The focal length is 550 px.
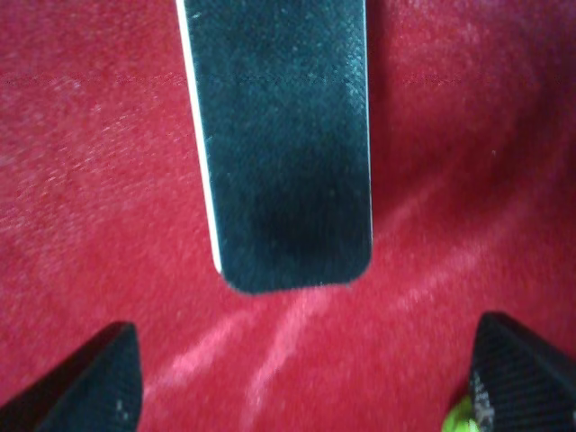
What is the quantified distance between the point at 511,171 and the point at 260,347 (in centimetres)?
12.9

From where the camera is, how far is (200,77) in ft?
0.563

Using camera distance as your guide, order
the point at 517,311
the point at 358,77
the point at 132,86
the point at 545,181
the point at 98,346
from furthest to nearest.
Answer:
the point at 517,311, the point at 545,181, the point at 132,86, the point at 358,77, the point at 98,346

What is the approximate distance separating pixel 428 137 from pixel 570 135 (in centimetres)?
5.6

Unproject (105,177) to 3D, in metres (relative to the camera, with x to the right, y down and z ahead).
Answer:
(-0.070, -0.013, 0.212)

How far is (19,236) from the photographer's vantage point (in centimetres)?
21.9

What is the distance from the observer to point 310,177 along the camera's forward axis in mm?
183

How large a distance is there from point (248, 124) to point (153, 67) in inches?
1.89

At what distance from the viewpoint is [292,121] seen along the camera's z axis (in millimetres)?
178

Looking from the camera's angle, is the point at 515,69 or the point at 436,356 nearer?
the point at 515,69

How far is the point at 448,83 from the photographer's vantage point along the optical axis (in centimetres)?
20.5

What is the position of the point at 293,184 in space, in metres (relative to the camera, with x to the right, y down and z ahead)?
(0.002, -0.010, 0.184)

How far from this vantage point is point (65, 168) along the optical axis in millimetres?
210

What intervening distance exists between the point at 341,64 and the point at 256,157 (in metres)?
0.040

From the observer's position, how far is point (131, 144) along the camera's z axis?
0.208 metres

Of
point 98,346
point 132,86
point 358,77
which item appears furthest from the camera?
point 132,86

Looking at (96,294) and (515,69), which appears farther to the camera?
(96,294)

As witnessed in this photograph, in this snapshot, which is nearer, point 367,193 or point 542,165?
point 367,193

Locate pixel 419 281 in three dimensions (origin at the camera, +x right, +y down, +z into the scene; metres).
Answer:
(0.057, 0.030, 0.236)

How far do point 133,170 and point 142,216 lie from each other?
0.062ft

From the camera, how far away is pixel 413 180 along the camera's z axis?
218mm

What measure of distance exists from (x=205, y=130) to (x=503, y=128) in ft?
0.379

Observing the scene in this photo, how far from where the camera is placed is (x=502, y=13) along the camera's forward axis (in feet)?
0.651
